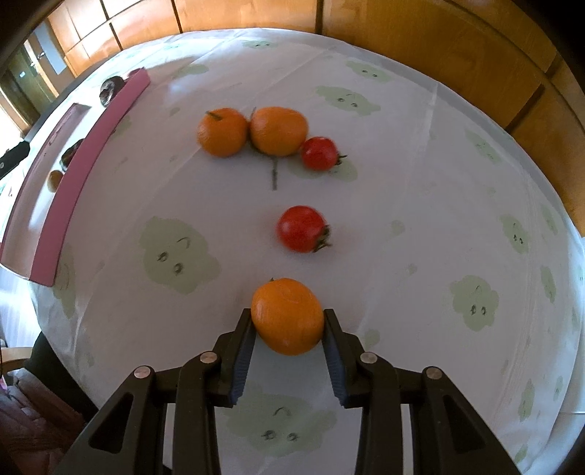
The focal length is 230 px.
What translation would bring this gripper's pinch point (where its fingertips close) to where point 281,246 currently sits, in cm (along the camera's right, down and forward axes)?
(-0.5, -4.2, 1.0)

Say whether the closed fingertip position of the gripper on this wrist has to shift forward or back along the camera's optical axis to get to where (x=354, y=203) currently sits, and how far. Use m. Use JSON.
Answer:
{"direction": "forward", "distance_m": 0.020}

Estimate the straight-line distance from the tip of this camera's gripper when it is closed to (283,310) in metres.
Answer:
0.031

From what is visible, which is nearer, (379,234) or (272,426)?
(272,426)

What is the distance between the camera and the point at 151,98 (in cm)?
18.9

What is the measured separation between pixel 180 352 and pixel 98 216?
0.451 ft

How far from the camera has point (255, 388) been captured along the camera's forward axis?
0.370 feet

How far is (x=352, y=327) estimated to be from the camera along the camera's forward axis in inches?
4.93

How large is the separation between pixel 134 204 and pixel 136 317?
0.088 metres

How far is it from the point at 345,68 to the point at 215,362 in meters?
0.322

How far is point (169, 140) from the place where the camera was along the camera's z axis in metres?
0.164

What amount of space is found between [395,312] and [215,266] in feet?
0.385

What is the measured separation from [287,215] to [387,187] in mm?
86

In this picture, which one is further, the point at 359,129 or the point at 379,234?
the point at 359,129

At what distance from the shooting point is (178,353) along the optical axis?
11.7cm

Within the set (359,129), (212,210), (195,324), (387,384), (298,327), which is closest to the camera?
(387,384)

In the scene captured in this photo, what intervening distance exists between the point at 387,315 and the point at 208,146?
166 millimetres

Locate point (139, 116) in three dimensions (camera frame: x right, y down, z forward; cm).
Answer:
(-17.0, -16.0, 17.9)

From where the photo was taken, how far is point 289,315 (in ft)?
0.328

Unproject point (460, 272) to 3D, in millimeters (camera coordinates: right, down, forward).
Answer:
(134, 13, 137)

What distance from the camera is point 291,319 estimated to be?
0.327 feet

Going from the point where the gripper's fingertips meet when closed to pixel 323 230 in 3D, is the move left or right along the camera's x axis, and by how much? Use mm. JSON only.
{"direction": "right", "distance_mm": 19}

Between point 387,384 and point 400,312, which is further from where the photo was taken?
point 400,312

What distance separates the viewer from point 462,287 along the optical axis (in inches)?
5.24

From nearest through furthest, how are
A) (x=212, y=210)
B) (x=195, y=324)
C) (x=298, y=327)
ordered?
(x=298, y=327)
(x=195, y=324)
(x=212, y=210)

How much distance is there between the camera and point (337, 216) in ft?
0.480

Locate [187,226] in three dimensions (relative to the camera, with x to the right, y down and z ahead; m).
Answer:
(-0.068, -0.020, 0.141)
